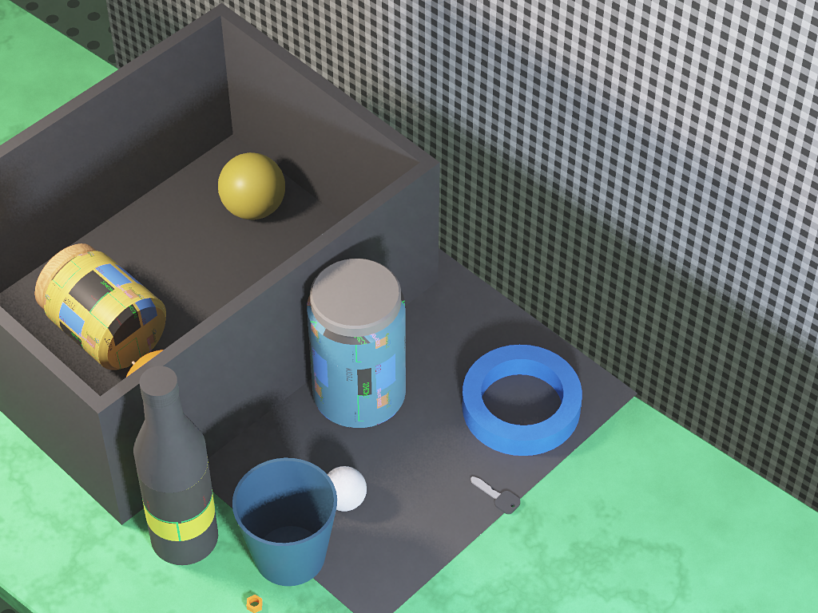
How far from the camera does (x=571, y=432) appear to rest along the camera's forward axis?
6.016 ft

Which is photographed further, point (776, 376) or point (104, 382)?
point (776, 376)

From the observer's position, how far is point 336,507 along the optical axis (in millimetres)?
1684

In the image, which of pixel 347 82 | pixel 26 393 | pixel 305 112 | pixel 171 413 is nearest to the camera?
pixel 171 413

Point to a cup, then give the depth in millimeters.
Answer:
[286, 516], 1762 millimeters

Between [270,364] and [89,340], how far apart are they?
0.567 feet

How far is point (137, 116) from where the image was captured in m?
1.939

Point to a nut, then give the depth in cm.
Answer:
(254,599), 172.5 cm

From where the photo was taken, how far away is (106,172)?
6.406ft

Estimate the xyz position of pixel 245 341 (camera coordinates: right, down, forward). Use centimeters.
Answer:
(-14.3, 3.0, 175.0)

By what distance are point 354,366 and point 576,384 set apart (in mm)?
219

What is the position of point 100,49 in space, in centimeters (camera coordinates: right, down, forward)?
(-47.2, -39.4, 305.0)

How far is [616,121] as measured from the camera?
2157mm

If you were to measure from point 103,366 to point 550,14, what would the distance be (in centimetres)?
62.7

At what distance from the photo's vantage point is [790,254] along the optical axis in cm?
210.1

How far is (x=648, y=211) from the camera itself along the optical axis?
221.9 cm

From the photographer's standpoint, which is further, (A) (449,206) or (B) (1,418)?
(A) (449,206)

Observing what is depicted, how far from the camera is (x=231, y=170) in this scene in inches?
77.08

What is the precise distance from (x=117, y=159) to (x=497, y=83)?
0.501 m
